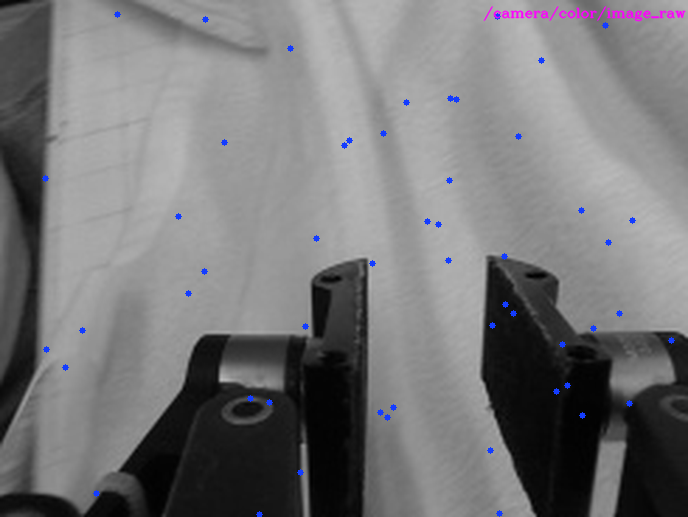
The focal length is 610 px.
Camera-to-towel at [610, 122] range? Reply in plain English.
Along the camera's viewing axis, the towel at [610, 122] is 7.6 inches out.
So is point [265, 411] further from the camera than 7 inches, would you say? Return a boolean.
False
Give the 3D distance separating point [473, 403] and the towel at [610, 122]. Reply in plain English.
The towel at [610, 122] lies at a distance from point [473, 403] of about 4.1 inches.
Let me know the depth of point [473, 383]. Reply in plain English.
The distance from the camera to point [473, 383] is 6.2 inches.
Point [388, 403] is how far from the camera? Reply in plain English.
From the lens, point [388, 403] is about 6.2 inches away.
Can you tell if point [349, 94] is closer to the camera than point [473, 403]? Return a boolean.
False
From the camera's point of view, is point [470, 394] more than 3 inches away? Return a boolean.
True
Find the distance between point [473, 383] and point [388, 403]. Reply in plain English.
The distance from point [473, 383] to point [388, 403] is 0.9 inches.
